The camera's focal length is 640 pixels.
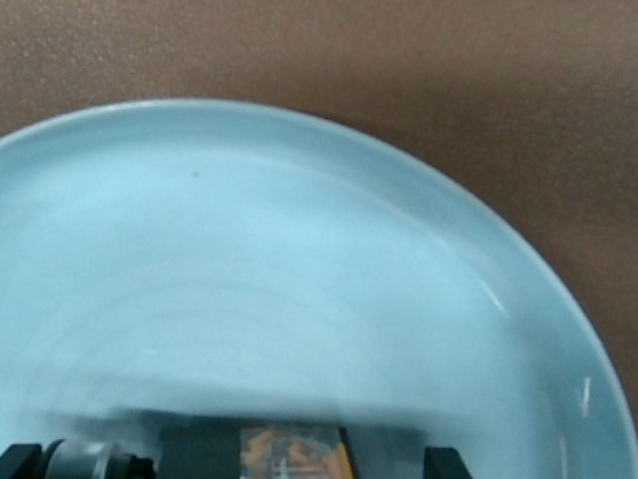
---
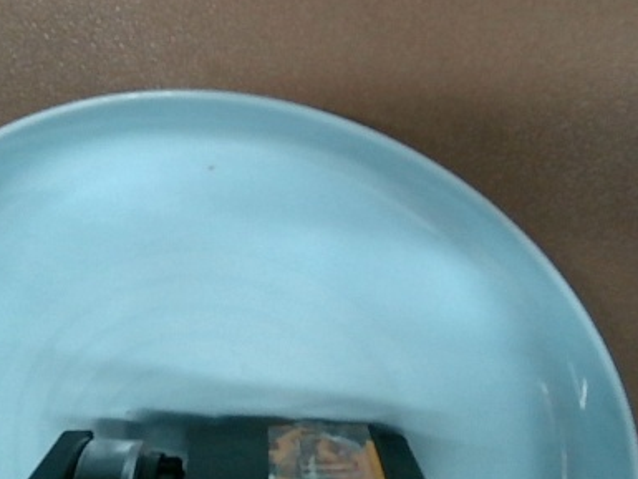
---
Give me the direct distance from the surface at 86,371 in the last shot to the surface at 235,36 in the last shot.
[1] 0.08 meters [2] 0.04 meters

1

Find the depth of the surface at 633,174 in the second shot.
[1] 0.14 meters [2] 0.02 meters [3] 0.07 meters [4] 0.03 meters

1

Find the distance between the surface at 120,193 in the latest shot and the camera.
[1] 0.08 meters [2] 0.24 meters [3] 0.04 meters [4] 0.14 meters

4

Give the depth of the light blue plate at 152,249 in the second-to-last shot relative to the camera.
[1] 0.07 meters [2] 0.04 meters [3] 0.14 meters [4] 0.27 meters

3

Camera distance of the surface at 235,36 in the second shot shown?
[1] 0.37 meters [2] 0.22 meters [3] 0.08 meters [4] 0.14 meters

4

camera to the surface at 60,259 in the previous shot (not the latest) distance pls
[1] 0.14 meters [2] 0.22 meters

1

